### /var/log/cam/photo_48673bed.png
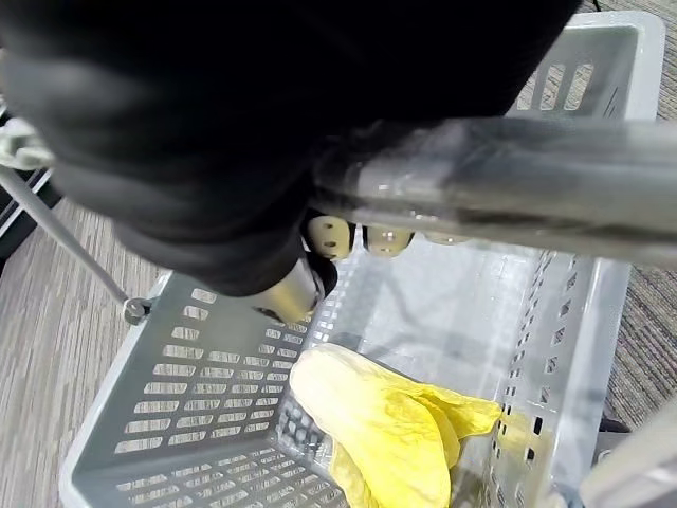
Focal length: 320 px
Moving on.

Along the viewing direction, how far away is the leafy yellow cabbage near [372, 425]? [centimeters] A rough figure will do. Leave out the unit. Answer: 28
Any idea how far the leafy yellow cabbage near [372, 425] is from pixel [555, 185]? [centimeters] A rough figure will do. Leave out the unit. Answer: 27
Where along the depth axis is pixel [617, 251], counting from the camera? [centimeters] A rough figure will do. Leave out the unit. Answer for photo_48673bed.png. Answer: 5
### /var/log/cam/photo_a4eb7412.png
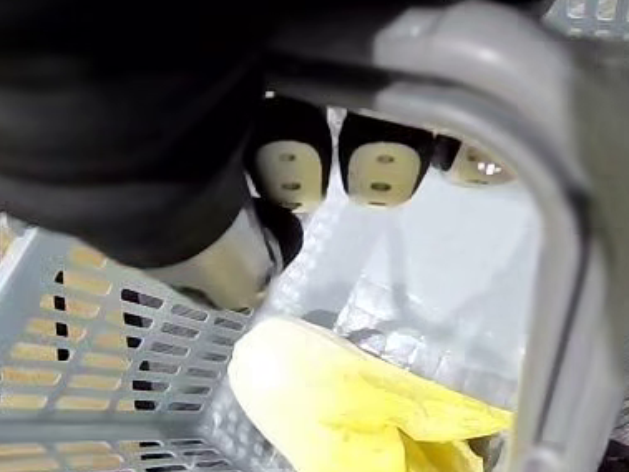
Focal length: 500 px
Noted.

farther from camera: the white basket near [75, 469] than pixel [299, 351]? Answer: No
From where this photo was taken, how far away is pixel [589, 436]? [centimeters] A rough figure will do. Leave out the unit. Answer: 8
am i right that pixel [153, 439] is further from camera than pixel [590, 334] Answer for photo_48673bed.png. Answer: Yes
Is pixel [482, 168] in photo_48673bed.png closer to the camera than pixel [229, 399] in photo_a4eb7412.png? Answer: Yes
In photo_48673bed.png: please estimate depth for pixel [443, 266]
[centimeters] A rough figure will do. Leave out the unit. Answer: 35
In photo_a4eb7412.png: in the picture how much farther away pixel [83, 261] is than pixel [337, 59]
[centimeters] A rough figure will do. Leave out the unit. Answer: 22
